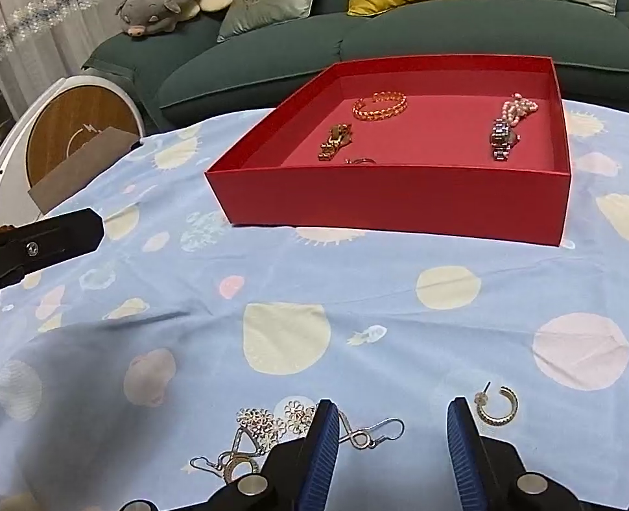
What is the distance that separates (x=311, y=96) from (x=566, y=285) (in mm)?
308

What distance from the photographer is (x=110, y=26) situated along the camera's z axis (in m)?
1.300

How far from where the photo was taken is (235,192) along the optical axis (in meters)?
0.281

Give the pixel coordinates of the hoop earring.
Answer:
(497, 404)

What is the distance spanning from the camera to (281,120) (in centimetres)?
35.2

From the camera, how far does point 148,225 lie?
14.62 inches

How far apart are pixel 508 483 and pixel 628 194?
0.240m

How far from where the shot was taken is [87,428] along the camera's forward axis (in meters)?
0.207

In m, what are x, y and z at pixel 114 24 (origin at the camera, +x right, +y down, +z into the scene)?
(-0.863, -0.952, 1.290)

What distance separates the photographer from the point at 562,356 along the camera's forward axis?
0.147 m

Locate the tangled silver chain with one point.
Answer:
[268,435]

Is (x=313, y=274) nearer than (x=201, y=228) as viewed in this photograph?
Yes

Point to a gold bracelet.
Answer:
[380,104]

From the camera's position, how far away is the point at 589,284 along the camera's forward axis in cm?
16.9

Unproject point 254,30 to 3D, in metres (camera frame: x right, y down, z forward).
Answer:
(-0.246, -0.799, 1.251)

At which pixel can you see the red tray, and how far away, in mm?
[391, 202], 228 mm

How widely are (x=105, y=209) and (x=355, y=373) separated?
0.412 metres

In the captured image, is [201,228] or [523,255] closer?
[523,255]

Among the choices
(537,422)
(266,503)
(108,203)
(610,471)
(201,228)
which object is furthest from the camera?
(108,203)

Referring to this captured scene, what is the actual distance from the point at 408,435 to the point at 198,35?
1.598 metres

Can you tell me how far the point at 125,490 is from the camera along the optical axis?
0.550 feet
